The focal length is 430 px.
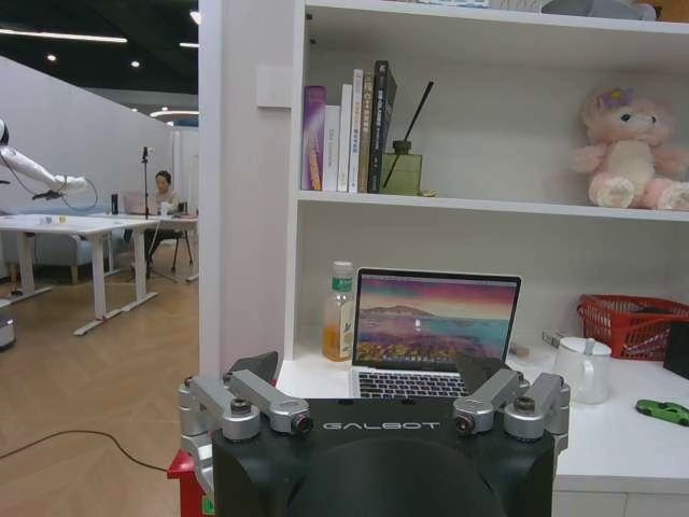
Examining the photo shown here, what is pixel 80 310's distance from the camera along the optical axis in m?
3.380

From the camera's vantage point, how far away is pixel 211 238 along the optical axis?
105.3cm

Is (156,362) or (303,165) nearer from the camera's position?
(303,165)

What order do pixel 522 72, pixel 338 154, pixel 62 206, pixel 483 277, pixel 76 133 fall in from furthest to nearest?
pixel 76 133 > pixel 62 206 > pixel 522 72 > pixel 338 154 > pixel 483 277

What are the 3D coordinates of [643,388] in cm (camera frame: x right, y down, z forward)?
(58.7, 24.7, 82.7)

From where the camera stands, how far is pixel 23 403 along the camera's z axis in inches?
79.73

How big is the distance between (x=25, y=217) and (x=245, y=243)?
3.232 m

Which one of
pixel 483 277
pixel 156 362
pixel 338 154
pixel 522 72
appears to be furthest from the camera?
pixel 156 362

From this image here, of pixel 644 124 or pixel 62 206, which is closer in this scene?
pixel 644 124

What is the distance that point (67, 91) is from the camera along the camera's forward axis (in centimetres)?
461.5

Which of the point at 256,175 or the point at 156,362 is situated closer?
the point at 256,175

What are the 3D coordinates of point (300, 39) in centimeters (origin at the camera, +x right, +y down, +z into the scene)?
(-8.1, -40.5, 76.1)

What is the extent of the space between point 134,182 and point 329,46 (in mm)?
5466

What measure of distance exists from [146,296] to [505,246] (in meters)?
3.528

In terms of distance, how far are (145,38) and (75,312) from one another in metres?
3.838

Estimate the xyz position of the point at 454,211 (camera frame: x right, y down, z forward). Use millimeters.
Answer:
(273, -130, 1060)

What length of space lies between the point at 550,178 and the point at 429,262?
36.8 centimetres

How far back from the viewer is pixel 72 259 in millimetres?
4098

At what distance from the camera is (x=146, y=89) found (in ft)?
17.961

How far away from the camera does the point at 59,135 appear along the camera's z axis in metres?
4.496

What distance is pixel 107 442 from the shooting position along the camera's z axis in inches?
69.84

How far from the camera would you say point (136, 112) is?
5516mm

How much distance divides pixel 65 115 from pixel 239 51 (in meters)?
4.685
